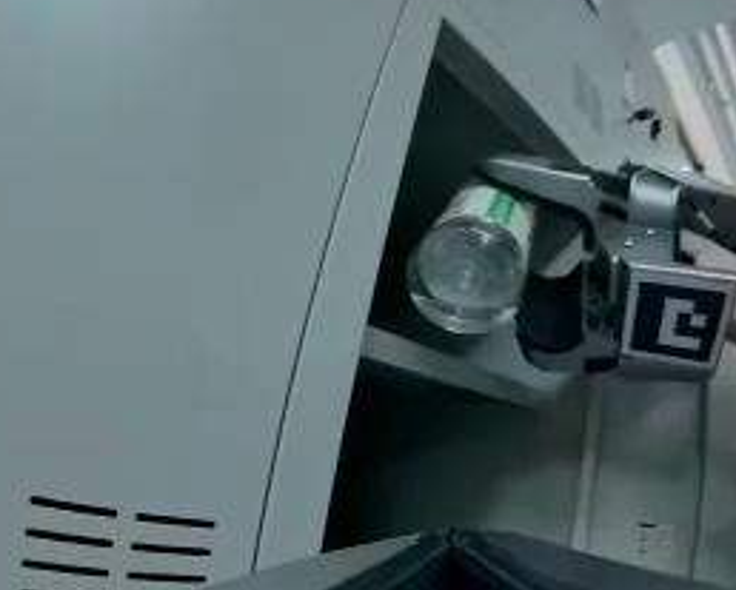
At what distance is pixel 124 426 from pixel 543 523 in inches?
14.23

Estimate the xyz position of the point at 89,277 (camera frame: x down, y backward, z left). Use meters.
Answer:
(-0.007, -0.138, 0.095)

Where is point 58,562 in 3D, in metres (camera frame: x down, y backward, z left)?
(0.087, -0.116, 0.106)

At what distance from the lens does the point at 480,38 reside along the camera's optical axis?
0.294 metres

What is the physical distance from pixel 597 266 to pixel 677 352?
0.063 m

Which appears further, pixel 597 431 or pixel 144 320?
pixel 597 431

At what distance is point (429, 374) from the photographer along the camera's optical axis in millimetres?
297

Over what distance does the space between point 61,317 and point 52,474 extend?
5.1 centimetres

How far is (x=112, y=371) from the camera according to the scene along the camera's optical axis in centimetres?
13.9

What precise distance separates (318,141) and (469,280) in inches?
4.11

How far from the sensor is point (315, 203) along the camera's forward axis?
195 mm

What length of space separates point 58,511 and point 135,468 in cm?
3.0

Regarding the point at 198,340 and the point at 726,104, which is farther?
the point at 726,104

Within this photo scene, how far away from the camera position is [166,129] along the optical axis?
0.519 ft

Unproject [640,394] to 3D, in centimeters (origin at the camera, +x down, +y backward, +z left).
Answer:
(8.6, -32.2, -23.5)

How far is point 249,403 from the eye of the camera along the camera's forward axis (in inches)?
6.55

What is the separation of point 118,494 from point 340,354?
105 millimetres

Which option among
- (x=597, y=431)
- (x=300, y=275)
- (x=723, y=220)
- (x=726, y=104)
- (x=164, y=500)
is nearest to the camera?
(x=164, y=500)

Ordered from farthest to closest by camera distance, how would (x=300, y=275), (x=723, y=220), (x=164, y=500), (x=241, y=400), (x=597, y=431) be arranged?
(x=597, y=431) → (x=723, y=220) → (x=300, y=275) → (x=241, y=400) → (x=164, y=500)

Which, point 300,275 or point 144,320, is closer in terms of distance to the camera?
point 144,320

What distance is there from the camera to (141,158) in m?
0.152

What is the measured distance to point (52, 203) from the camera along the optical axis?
0.434 ft

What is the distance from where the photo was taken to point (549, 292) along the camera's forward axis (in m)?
0.247
